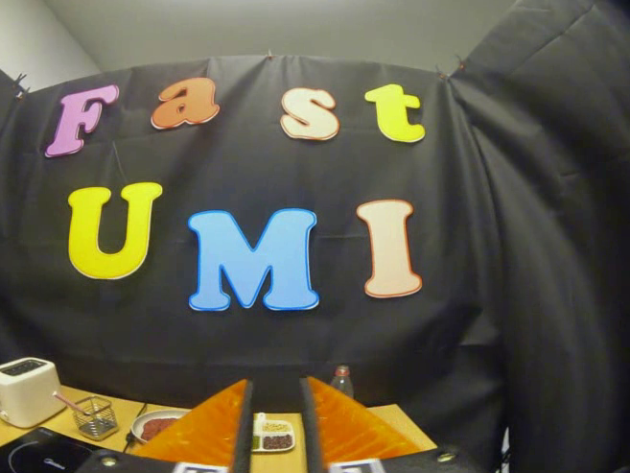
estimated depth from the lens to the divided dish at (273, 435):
584 mm
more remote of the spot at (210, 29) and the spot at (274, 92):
the spot at (210, 29)
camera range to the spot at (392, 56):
1997 mm
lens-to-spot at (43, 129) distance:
774 mm
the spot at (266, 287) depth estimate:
790 mm
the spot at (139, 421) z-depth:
539 mm
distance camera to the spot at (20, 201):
697 mm
